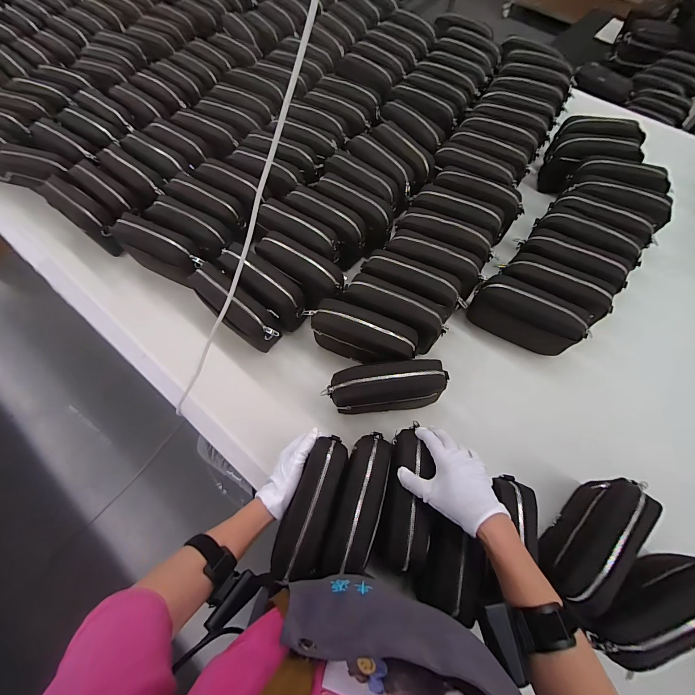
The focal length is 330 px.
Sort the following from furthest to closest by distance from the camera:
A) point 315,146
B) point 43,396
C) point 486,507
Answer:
point 43,396
point 315,146
point 486,507

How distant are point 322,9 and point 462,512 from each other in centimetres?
134.2

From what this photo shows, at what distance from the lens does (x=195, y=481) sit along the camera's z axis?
130.4 centimetres

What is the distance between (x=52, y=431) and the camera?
1491 mm

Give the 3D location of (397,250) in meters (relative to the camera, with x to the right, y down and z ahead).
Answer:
(0.098, -0.190, 0.638)

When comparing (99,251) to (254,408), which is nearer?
(254,408)

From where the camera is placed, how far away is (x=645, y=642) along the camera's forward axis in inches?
16.05

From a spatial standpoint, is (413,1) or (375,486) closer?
(375,486)

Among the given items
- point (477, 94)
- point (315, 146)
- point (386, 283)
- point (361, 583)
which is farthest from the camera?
point (477, 94)

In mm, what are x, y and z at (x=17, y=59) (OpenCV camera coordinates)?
(-904, -787, 896)

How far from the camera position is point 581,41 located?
4.545 feet

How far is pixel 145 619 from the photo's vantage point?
0.271 m

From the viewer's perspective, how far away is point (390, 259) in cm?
63.3

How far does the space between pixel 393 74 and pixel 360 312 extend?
71.1cm

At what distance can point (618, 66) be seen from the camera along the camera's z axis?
1266mm

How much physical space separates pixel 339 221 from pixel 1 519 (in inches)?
76.61

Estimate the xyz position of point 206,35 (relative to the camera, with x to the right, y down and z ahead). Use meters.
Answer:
(-0.414, -0.914, 0.960)

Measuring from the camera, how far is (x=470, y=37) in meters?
0.890

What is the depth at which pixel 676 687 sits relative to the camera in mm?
490

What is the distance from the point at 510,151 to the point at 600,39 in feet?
4.171

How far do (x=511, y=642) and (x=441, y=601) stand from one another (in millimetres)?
114

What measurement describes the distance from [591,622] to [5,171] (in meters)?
1.411

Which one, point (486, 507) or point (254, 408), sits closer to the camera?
point (486, 507)
